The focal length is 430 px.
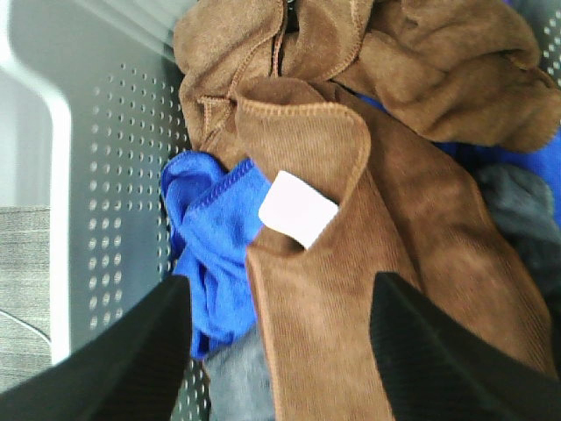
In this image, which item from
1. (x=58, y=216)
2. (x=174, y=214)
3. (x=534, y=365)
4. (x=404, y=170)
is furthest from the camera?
(x=174, y=214)

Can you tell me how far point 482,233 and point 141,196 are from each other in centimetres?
19.7

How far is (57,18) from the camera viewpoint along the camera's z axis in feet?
0.701

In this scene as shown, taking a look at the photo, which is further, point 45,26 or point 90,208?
point 90,208

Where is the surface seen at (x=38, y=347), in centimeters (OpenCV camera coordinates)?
(-75.0, 48.8, 136.0)

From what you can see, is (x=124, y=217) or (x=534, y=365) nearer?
(x=534, y=365)

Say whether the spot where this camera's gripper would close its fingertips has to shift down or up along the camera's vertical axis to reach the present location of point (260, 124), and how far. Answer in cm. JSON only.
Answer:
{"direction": "up", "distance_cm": 6.0}

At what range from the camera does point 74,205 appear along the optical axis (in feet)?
0.724

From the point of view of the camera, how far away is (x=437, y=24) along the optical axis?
0.783ft

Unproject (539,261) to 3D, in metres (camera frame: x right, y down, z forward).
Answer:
(0.138, 0.037, 0.231)

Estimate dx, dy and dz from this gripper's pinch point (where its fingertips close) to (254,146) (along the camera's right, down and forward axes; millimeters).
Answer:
(-11, -52, 77)

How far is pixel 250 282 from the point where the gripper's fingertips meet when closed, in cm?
12.3

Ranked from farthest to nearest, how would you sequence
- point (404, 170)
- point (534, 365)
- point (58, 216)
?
point (404, 170), point (58, 216), point (534, 365)

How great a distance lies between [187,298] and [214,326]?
6.88 inches

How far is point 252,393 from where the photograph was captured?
0.252 metres

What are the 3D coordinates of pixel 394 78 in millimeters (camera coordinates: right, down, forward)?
(66, -65, 249)

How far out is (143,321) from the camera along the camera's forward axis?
9.0 centimetres

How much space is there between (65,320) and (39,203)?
19.8 cm

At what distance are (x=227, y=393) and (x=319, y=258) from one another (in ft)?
0.360

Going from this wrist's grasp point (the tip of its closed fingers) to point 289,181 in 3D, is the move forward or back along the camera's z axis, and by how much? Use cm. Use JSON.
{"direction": "forward", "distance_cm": 7.9}

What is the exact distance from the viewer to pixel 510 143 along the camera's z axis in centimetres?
24.2

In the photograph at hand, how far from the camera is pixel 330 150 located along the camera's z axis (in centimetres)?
19.0

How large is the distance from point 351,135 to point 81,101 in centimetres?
14.3

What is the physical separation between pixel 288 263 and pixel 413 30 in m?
0.149

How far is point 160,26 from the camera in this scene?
0.280 metres

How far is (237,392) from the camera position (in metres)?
0.257

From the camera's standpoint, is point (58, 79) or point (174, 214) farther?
point (174, 214)
